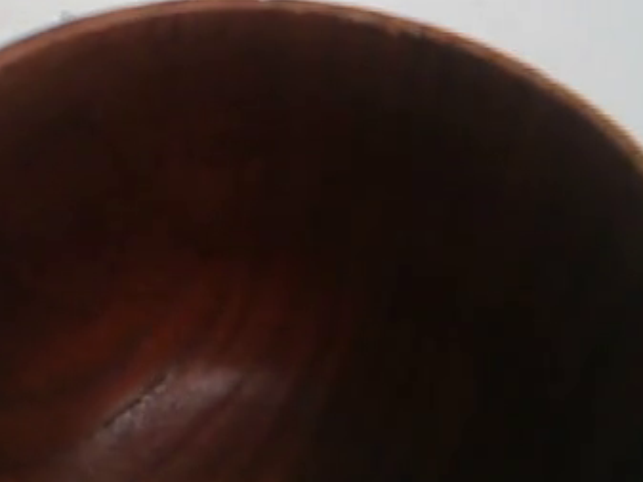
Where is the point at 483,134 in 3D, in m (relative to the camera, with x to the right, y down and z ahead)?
(0.019, -0.012, 0.111)

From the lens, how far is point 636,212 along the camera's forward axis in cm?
9.8

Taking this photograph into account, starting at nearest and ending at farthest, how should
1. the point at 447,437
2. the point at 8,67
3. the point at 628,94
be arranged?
the point at 8,67 < the point at 447,437 < the point at 628,94

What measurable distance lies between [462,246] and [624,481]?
0.105 feet

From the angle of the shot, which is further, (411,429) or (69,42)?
(411,429)

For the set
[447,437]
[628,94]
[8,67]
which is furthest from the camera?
[628,94]

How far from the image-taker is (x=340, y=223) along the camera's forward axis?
0.408 feet

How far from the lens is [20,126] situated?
100 mm

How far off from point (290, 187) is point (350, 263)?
0.013 m

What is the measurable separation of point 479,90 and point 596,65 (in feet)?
0.439

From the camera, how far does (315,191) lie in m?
0.123

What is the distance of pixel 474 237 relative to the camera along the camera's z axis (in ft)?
0.382

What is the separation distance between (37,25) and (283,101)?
125mm

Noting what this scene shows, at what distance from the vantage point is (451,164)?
0.376 feet

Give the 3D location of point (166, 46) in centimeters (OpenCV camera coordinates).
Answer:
(-1.8, -2.3, 10.8)

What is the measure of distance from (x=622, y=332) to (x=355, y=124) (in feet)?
0.126

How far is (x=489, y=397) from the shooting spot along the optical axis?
118mm

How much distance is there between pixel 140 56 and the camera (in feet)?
0.349

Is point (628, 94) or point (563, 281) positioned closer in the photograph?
point (563, 281)

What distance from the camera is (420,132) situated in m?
0.115

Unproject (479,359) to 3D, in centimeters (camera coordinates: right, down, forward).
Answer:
(1.9, 1.4, 11.9)

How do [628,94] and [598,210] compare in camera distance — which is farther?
[628,94]

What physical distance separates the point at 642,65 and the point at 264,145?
0.475 ft
